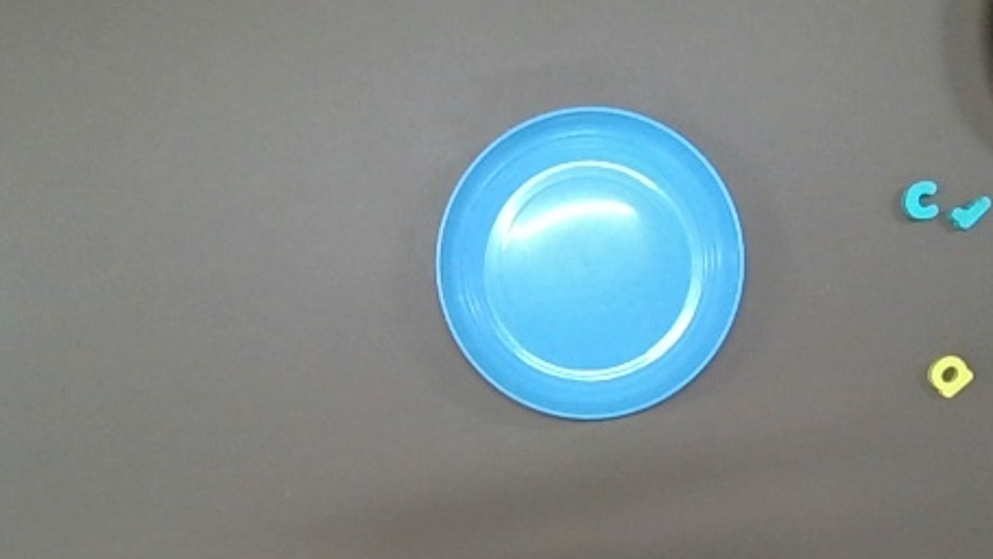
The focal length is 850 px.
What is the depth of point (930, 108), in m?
0.553
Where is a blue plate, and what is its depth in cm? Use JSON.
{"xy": [588, 252], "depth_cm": 55.9}
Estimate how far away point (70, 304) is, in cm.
56.9
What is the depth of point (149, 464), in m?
0.585
